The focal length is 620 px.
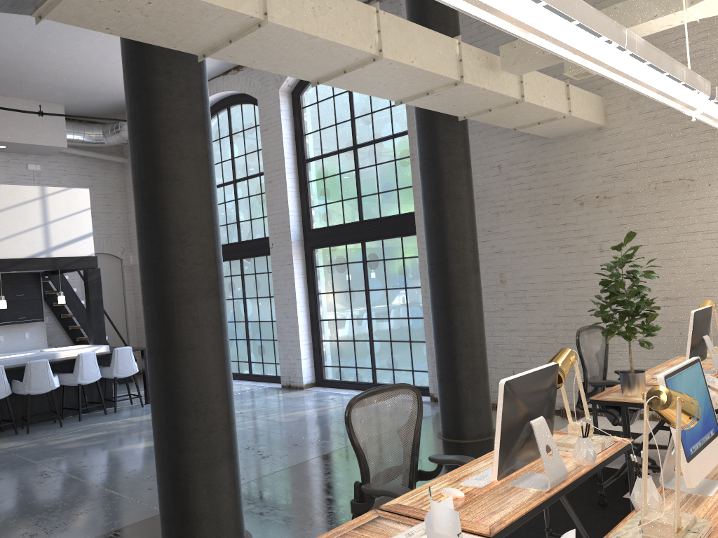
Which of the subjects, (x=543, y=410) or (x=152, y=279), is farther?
(x=152, y=279)

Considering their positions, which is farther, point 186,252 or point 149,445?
point 149,445

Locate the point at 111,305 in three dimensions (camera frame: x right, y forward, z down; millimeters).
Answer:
(-5235, 13132, 560)

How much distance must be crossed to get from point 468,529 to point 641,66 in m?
2.03

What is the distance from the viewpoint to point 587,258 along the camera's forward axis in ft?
21.5

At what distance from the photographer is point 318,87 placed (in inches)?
379

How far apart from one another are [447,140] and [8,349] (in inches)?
364

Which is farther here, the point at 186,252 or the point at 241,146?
the point at 241,146

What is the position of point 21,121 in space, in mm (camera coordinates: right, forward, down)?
(-6092, 11219, -2837)

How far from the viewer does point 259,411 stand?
27.4 ft

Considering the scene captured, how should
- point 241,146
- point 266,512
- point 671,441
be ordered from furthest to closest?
point 241,146, point 266,512, point 671,441

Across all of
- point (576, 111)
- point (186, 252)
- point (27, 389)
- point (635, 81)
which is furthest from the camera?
point (27, 389)

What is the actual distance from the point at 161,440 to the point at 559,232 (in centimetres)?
471

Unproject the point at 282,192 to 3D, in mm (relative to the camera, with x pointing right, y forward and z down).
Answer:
(-1219, 9871, -1360)

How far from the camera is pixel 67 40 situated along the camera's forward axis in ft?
29.2

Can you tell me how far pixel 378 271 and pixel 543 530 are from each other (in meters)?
5.46

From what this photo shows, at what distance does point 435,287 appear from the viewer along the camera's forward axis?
20.2 ft

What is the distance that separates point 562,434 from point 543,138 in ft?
14.1

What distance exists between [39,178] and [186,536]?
34.3ft

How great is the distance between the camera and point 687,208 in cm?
587

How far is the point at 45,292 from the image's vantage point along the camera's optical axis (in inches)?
474

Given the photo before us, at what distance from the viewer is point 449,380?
612 centimetres

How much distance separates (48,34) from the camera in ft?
28.4
